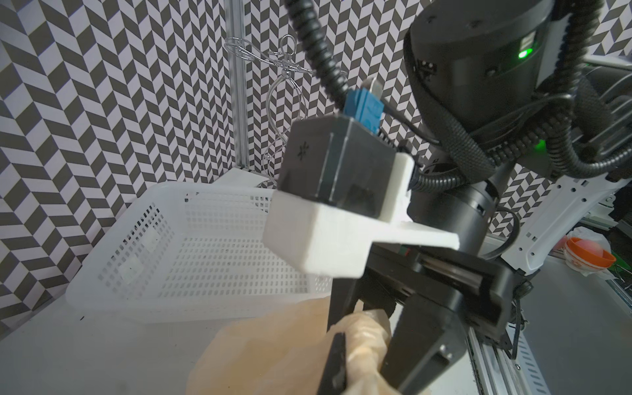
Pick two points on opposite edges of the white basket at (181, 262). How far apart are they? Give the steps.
Physical size ≈ 25.1 cm
Edge pixels: (192, 183), (200, 319)
Apparent size = √((200 − 192)² + (319 − 183)²) = 136 px
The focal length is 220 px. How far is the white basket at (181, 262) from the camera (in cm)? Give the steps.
Distance from the camera = focal length × physical size ÷ apparent size = 220 × 25.1 ÷ 136 = 40.6 cm
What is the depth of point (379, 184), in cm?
8.0
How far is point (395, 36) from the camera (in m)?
0.530
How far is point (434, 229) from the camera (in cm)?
11.0
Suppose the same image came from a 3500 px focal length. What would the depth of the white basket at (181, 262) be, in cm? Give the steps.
Distance from the camera = focal length × physical size ÷ apparent size = 3500 × 25.1 ÷ 136 = 646.0 cm
